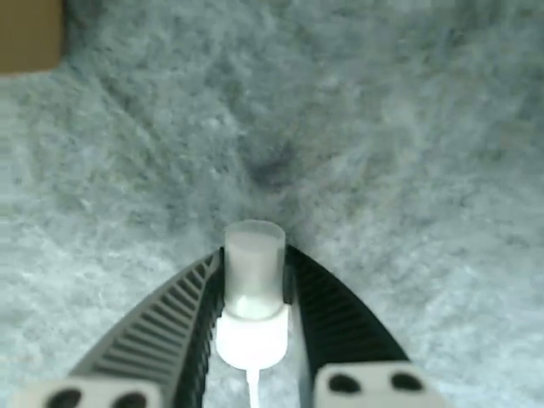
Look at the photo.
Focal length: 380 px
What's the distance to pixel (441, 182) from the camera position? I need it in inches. 4.4in.
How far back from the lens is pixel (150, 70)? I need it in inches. 4.1in.
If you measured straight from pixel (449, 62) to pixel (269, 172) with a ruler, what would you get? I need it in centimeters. 5.5cm.
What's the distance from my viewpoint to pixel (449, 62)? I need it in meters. 0.098m.
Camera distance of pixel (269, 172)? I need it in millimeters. 113mm.
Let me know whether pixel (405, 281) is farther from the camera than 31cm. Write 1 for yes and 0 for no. 0
